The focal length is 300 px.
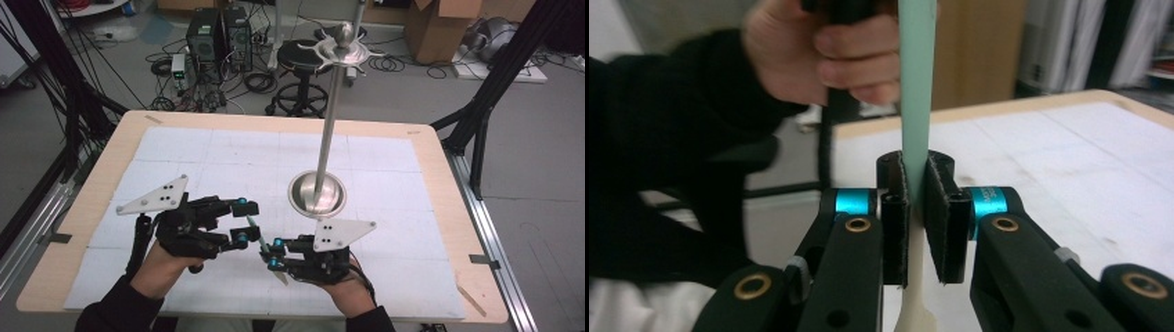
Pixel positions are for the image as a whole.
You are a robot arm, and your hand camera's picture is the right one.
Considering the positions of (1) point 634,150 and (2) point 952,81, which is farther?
(2) point 952,81

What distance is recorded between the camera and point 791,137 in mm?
2016

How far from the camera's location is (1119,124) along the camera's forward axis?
47.3cm

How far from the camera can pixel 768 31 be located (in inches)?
7.80

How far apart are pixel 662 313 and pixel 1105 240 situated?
0.41 meters

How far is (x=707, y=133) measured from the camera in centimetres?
27.2

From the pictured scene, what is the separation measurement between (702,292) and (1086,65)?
1.54m

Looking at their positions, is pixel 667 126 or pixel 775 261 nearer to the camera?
pixel 667 126

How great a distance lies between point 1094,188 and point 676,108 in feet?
1.45

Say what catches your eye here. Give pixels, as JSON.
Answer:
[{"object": "green handle", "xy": [913, 104]}]

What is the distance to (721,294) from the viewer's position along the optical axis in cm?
5.4

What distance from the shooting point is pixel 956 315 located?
23.3 centimetres

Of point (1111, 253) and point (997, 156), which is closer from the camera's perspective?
point (1111, 253)

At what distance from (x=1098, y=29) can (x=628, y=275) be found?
1.58 meters

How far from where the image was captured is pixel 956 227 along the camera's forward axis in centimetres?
8.1

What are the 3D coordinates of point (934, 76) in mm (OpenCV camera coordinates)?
(325, -540, 1829)

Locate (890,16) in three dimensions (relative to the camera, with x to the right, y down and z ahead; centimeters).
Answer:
(0.5, -8.8, 17.6)

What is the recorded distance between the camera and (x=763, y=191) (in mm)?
1485
